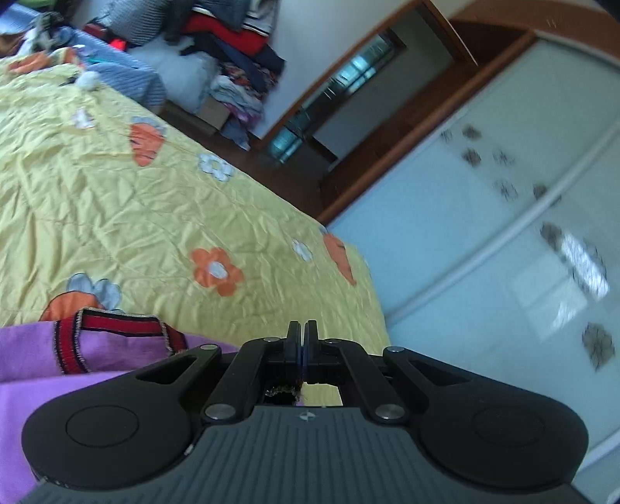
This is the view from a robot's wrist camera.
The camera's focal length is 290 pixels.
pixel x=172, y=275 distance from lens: 39.4 centimeters.
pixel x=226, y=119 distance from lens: 190.3 centimeters.
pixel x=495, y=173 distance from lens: 95.5 centimeters.
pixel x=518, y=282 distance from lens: 73.1 centimeters.
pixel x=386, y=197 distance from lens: 144.4 centimeters.
